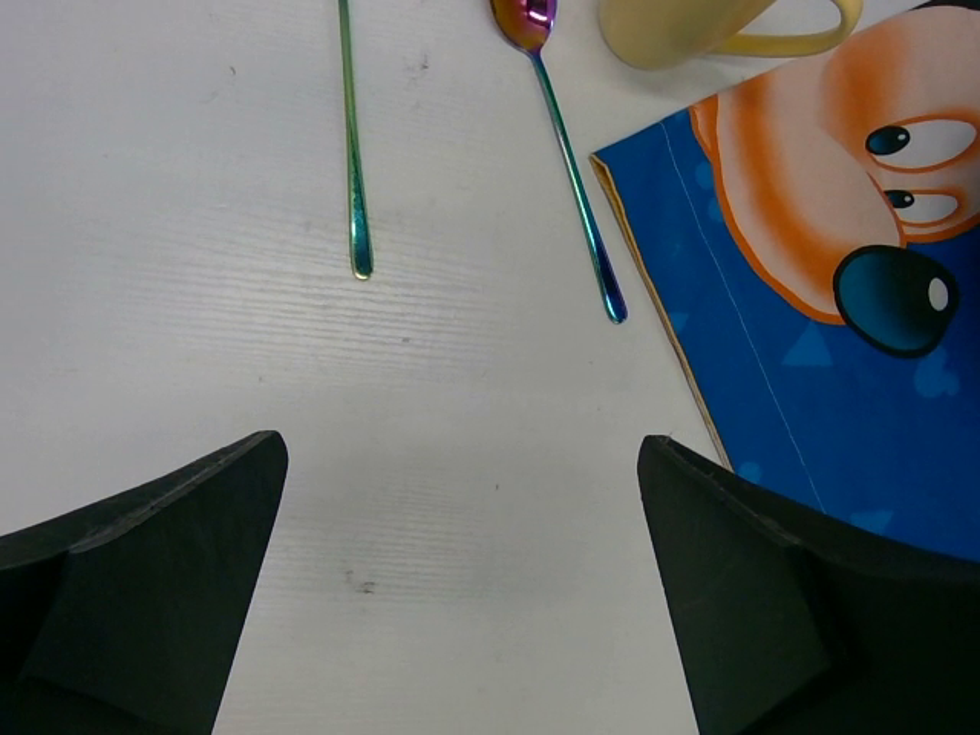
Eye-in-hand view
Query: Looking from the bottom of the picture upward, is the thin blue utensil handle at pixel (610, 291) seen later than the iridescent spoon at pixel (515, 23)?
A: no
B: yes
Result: A
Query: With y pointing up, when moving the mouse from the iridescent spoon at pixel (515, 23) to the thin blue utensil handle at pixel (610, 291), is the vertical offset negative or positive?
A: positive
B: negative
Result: B
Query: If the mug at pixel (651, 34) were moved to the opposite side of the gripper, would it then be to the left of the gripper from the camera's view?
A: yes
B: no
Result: A
